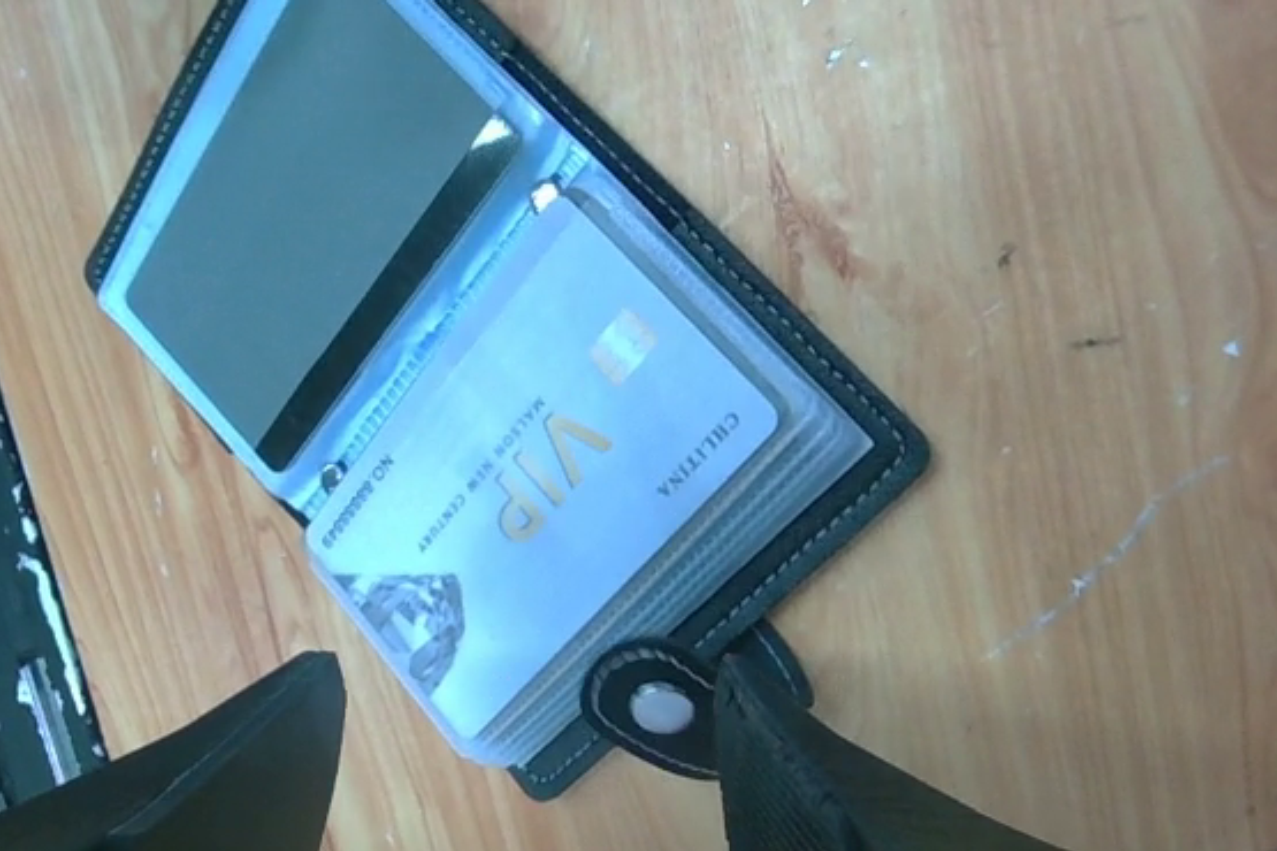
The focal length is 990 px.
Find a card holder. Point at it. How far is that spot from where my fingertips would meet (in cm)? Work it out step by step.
Where the fingertips would meet: pixel (517, 677), depth ≈ 14.9 cm
Card holder: pixel (569, 438), depth ≈ 16.7 cm
Forward = object depth − fingertip depth = 16.7 − 14.9 = 1.8 cm
Right of the fingertips ≈ 0.8 cm
Down from the fingertips ≈ -3.8 cm
Straight-line distance = √(forward² + right² + down²) = √(1.8² + 0.8² + (-3.8)²) = 4.3 cm
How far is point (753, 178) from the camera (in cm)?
16.2
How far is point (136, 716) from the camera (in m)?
0.254
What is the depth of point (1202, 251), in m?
0.139
